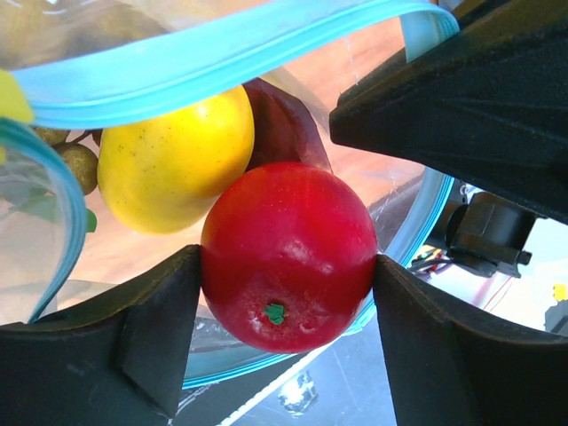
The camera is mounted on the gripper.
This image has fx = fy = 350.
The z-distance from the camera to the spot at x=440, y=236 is 40.8 centimetres.
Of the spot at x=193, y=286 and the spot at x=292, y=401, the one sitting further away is the spot at x=292, y=401.
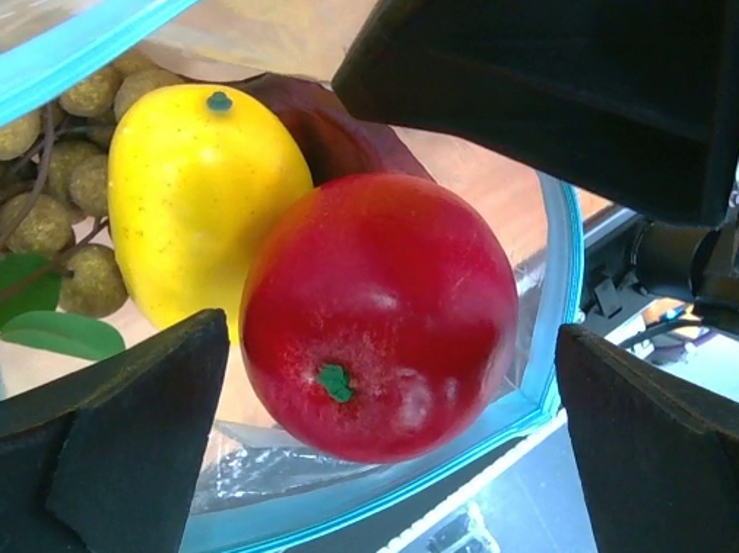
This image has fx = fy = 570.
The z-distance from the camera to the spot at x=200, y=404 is 13.3 centimetres.
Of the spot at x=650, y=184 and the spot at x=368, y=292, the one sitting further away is the spot at x=368, y=292.
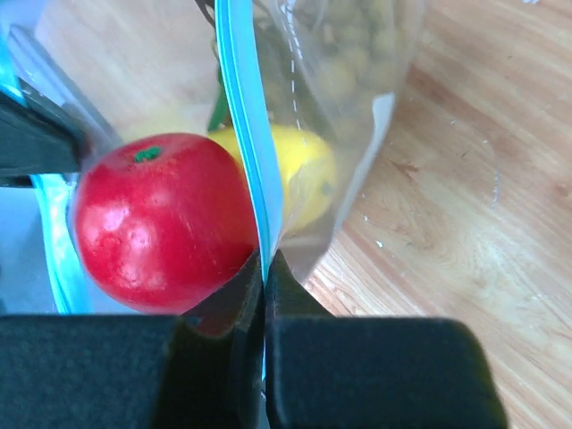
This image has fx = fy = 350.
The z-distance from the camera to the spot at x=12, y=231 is 58.6 centimetres.
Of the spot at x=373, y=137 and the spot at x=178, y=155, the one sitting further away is the spot at x=373, y=137.
